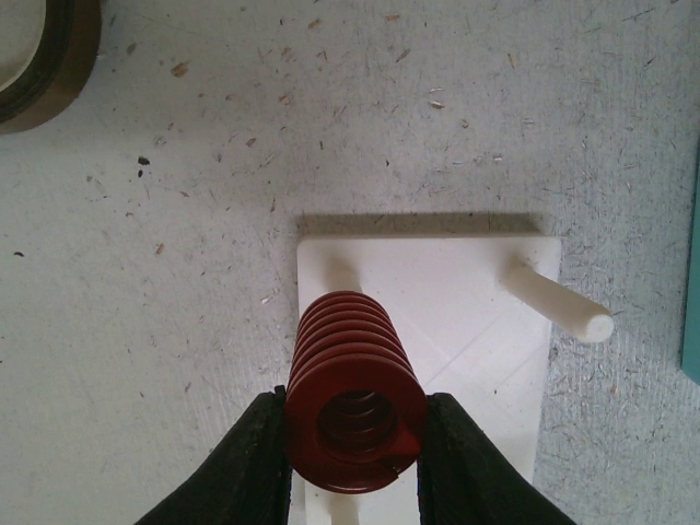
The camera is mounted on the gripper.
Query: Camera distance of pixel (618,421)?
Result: Around 23.6cm
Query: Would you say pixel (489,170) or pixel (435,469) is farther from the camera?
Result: Pixel (489,170)
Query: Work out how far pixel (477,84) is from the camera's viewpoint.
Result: Around 18.7cm
